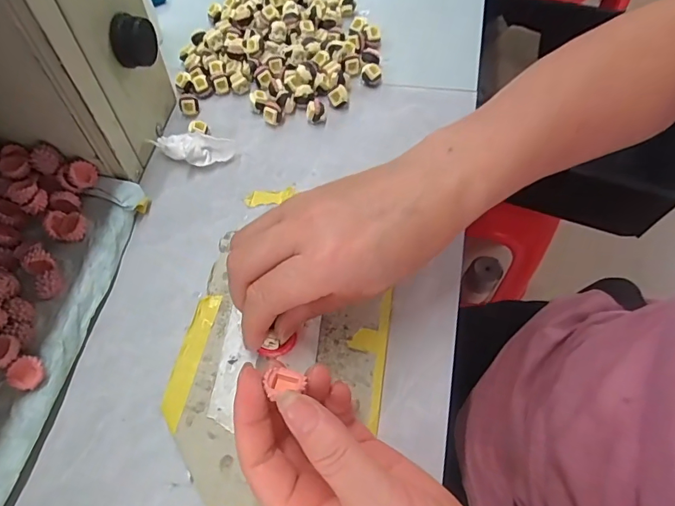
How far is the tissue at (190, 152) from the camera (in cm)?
34.5
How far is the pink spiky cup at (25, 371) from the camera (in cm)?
26.3
